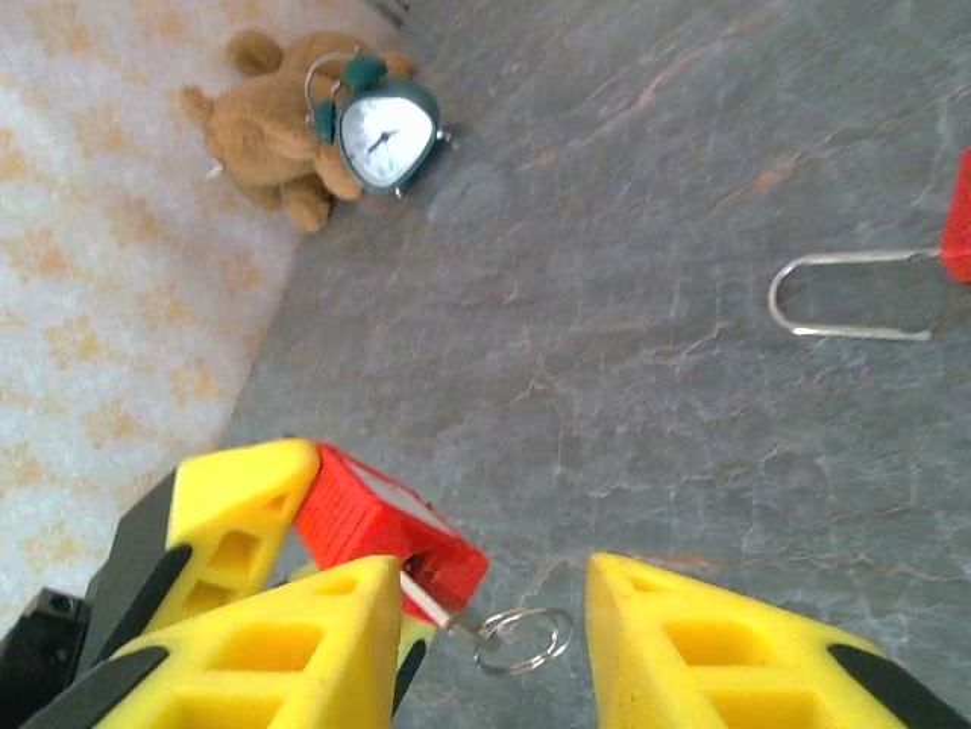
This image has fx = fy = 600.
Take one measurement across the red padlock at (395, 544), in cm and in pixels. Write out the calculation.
True size ≈ 4.7 cm
Edge pixels: (307, 496), (475, 589)
Apparent size = sqrt((475 - 307)^2 + (589 - 496)^2) = 192 px
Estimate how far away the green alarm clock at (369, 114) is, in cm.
48.3
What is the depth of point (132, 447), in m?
0.665
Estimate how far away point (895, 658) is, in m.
0.170
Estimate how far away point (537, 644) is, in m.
0.259
